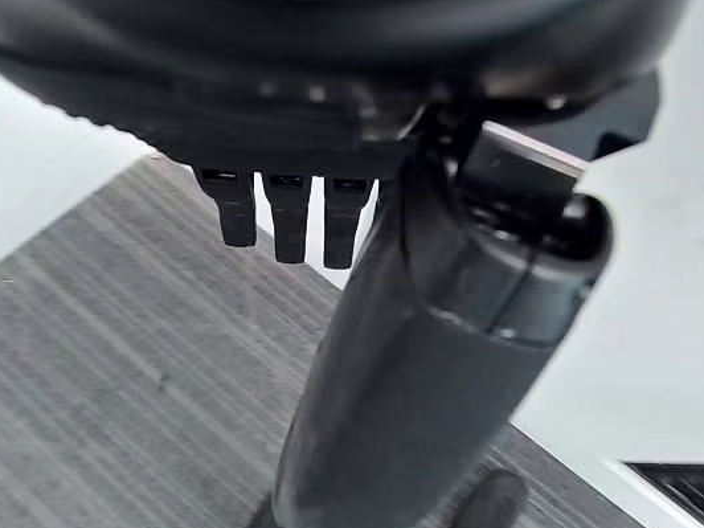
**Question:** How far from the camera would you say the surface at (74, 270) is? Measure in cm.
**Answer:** 64.4 centimetres

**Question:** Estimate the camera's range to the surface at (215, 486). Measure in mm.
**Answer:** 549 millimetres

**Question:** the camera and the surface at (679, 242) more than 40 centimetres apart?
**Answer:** no

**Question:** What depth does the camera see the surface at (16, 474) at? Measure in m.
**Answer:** 0.531 metres

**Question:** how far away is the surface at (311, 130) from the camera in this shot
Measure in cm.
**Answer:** 6.1 centimetres

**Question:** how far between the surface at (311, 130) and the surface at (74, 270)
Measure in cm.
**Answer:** 73.0 centimetres

